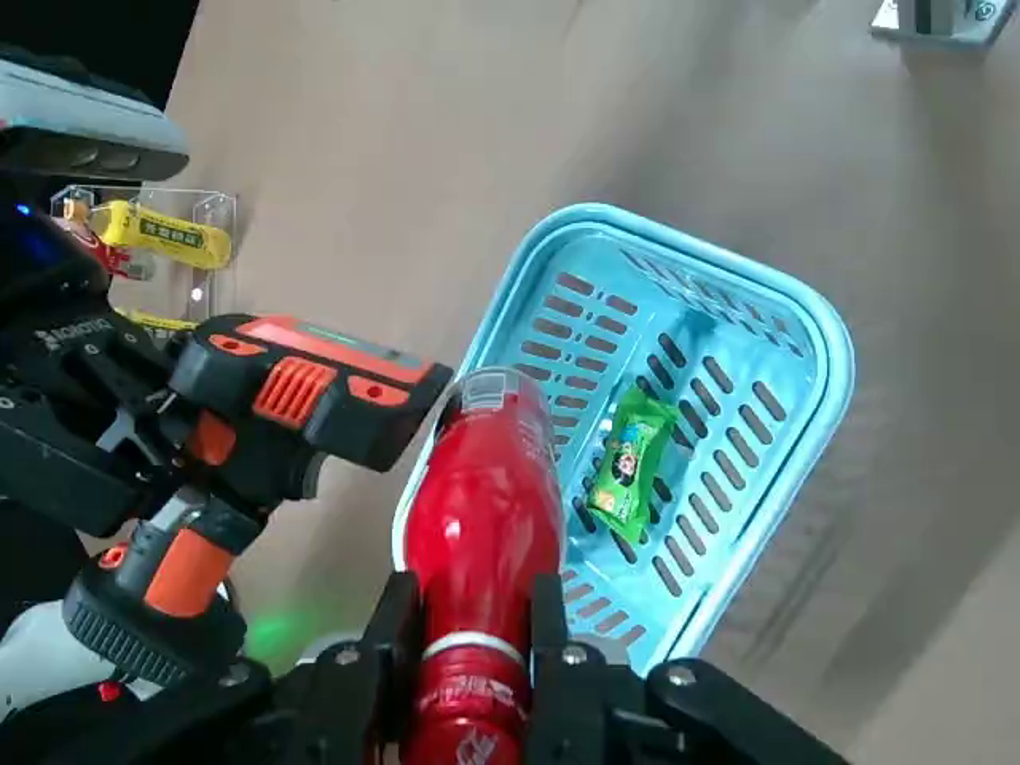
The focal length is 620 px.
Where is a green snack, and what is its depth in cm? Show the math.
Location: (622, 493)
Edge pixels: (612, 526), (654, 400)
Span in the image = √((654 - 612)² + (526 - 400)²) = 133 px
Physical span ≈ 11.5 cm
Distance = focal length × physical span / span in the image = 620 × 11.5 / 133 = 53.6 cm
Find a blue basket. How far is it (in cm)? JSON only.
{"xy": [611, 302], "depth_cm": 51.1}
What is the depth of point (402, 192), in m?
0.770
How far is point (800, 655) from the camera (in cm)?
47.5
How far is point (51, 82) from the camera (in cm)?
22.8
